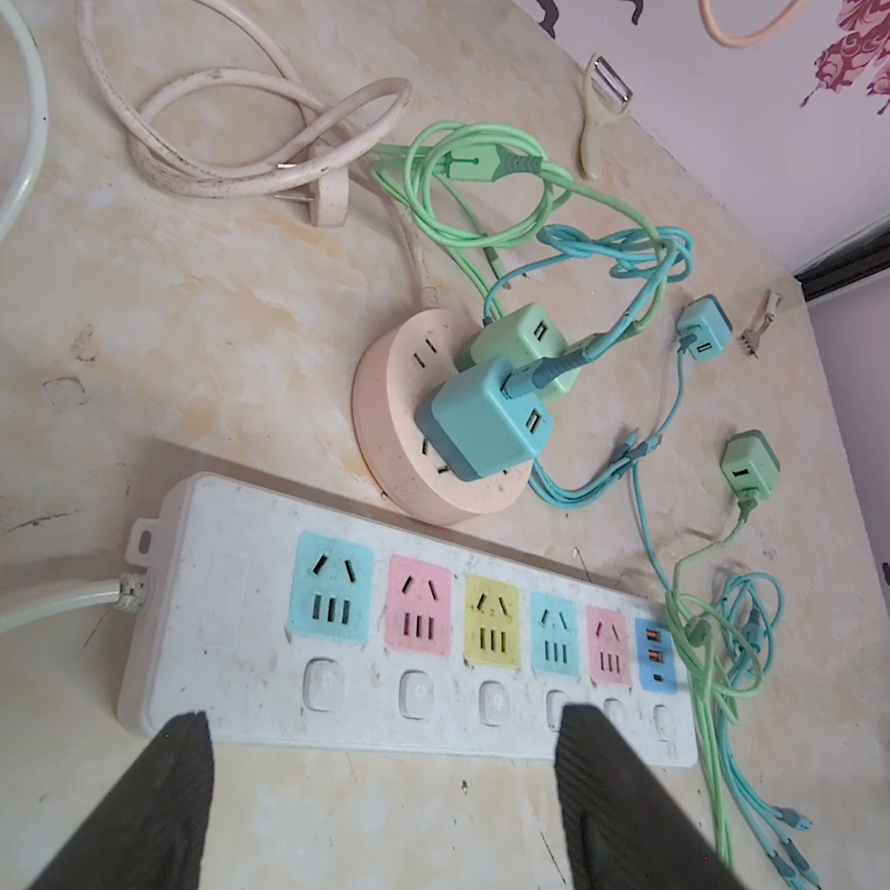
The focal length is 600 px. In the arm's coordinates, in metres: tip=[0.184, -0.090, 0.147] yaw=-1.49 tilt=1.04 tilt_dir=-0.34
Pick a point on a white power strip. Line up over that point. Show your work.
White power strip: at (326, 628)
Going straight down, the gripper lands at: (130, 729)
Offset right in the image: about 0.057 m
Offset up in the image: about 0.030 m
Image right, in the arm's axes = (cos(yaw), sin(yaw)) = (cos(-1.49), sin(-1.49)) = (0.081, -0.997)
Image up, in the arm's axes = (-sin(yaw), cos(yaw)) = (0.997, 0.081)
Move = offset right * image right + offset up * image up = 0.057 * (0.081, -0.997) + 0.030 * (0.997, 0.081) = (0.035, -0.054) m
Goal = tip + move = (0.184, -0.090) + (0.035, -0.054) = (0.219, -0.144) m
Length of the move = sqrt(0.035^2 + (-0.054)^2) = 0.064 m
Lined up before the move (within 0.02 m)? 0.064 >= 0.02, so no
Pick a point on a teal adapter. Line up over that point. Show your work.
Teal adapter: at (488, 430)
Going straight down, the gripper lands at: (130, 729)
Offset right in the image: about 0.113 m
Offset up in the image: about 0.103 m
Image right, in the arm's axes = (cos(yaw), sin(yaw)) = (cos(-1.49), sin(-1.49)) = (0.081, -0.997)
Image up, in the arm's axes = (-sin(yaw), cos(yaw)) = (0.997, 0.081)
Move = offset right * image right + offset up * image up = 0.113 * (0.081, -0.997) + 0.103 * (0.997, 0.081) = (0.112, -0.104) m
Goal = tip + move = (0.184, -0.090) + (0.112, -0.104) = (0.296, -0.194) m
Length of the move = sqrt(0.112^2 + (-0.104)^2) = 0.153 m
Lined up before the move (within 0.02 m)? 0.153 >= 0.02, so no
